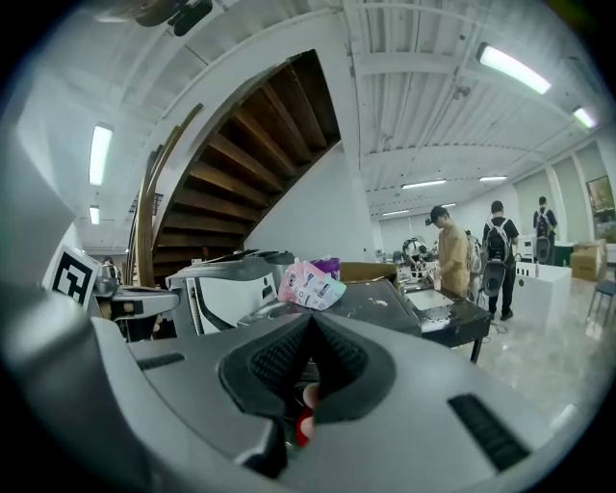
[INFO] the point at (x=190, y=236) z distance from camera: 1.41m.
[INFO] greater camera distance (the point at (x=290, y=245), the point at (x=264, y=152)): The point at (x=290, y=245).
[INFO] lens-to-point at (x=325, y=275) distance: 0.60m.
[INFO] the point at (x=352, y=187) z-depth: 1.78m.
